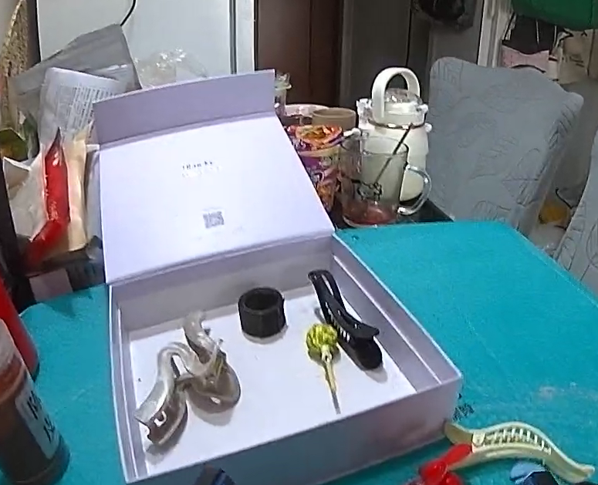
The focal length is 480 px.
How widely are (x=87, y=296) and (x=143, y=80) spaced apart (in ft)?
1.459

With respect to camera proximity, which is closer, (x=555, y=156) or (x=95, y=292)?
(x=95, y=292)

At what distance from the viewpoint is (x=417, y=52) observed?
9.505 ft

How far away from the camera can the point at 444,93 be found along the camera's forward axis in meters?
1.014

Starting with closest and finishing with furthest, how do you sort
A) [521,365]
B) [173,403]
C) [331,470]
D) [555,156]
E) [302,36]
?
[331,470] → [173,403] → [521,365] → [555,156] → [302,36]

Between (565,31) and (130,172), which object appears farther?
(565,31)

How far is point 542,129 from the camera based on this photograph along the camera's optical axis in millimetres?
738

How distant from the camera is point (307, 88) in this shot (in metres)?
3.963

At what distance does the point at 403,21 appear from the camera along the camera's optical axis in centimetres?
297.6

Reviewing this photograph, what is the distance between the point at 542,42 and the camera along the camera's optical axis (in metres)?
1.725

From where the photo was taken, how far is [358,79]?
144.76 inches

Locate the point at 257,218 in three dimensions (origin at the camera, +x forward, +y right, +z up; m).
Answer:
(0.465, -0.041, 0.024)

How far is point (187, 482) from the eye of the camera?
0.783 feet

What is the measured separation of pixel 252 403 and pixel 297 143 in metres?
0.382

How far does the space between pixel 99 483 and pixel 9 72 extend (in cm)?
63.0

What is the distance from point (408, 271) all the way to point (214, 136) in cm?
27.6

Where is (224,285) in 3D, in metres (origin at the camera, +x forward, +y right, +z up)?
(0.448, -0.071, -0.039)

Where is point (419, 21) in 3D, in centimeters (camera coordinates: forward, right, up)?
(282.1, 71.4, 149.4)

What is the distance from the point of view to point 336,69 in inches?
154.69

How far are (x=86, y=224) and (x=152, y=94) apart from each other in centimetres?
17.3

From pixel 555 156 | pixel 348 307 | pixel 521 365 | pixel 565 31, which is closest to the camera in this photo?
pixel 521 365

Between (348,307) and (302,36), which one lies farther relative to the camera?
(302,36)

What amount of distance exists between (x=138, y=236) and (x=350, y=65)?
143.47 inches
